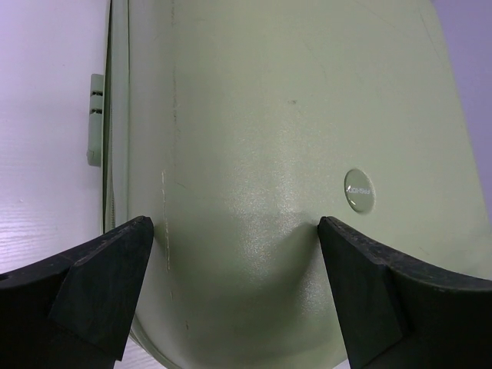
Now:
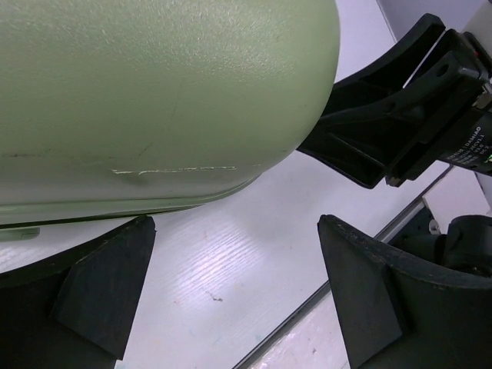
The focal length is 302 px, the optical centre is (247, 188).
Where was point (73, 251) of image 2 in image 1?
on the gripper
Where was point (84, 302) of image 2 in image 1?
on the gripper
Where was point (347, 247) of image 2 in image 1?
on the gripper
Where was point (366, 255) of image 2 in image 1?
on the gripper
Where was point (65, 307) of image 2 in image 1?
on the gripper
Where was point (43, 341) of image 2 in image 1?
on the gripper
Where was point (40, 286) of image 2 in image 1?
on the gripper
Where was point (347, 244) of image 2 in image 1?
on the gripper
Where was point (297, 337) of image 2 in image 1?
out of view
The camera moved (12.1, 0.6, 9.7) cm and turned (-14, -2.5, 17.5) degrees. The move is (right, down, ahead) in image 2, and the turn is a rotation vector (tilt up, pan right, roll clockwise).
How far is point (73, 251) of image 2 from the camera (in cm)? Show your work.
Same point in image 1: it moves with the camera, so can't triangulate
Estimated depth ~ 9.7 cm
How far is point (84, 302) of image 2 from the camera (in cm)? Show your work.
Same point in image 1: it moves with the camera, so can't triangulate
Estimated depth ~ 8.8 cm
